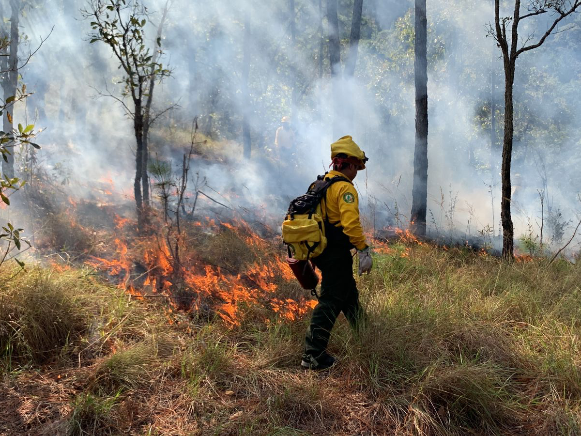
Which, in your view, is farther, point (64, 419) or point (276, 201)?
point (276, 201)

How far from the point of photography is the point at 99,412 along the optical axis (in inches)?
107

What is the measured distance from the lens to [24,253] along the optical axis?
550 centimetres

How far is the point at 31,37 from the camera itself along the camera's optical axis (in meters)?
16.8

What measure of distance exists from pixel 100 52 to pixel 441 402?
15712mm

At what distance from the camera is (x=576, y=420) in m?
2.68

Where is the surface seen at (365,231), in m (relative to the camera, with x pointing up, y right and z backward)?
(-0.20, 1.10, -7.03)

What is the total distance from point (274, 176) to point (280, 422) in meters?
12.7

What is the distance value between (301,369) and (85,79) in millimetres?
15919

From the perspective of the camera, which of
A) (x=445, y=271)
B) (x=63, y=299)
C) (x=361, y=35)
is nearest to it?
(x=63, y=299)

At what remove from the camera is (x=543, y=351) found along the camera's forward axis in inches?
129

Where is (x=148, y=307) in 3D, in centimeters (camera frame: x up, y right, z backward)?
(-78, -124, -431)

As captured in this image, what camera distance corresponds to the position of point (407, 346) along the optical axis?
10.9ft

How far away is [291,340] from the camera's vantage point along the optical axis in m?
3.60

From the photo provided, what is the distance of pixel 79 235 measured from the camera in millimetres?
6821

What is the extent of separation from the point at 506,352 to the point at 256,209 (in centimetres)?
742

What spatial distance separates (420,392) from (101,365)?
6.52ft

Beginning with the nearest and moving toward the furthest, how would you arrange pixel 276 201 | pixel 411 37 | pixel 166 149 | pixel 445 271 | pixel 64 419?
pixel 64 419 < pixel 445 271 < pixel 276 201 < pixel 166 149 < pixel 411 37

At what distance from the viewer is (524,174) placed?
97.4 ft

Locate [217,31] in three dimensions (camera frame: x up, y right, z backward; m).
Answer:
(8.26, -3.22, -21.69)

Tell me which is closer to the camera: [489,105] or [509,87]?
[509,87]

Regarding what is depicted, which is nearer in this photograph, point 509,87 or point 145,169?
point 509,87

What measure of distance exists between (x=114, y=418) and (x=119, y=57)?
15.5 ft
